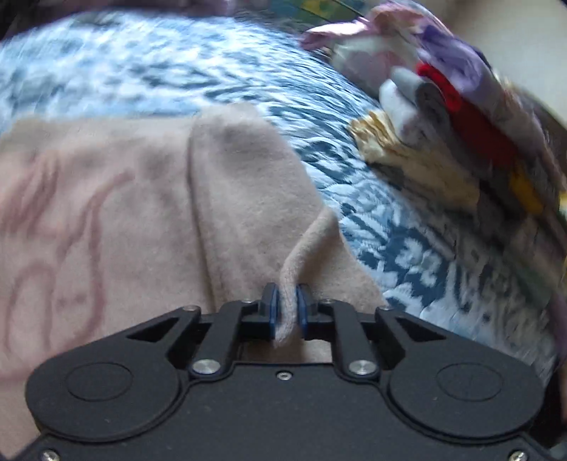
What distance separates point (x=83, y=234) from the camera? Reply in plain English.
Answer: That's 123 mm.
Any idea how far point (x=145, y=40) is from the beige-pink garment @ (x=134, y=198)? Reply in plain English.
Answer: Looks like 482 mm.
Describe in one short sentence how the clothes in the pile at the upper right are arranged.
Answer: They are folded or rolled and stacked in a pile.
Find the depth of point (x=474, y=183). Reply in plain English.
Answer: That's 414 mm.
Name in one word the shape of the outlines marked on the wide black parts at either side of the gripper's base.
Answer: Oval
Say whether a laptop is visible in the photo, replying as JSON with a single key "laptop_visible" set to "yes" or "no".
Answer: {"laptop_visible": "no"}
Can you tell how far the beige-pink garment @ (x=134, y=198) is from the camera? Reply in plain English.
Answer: I'd estimate 155 mm.
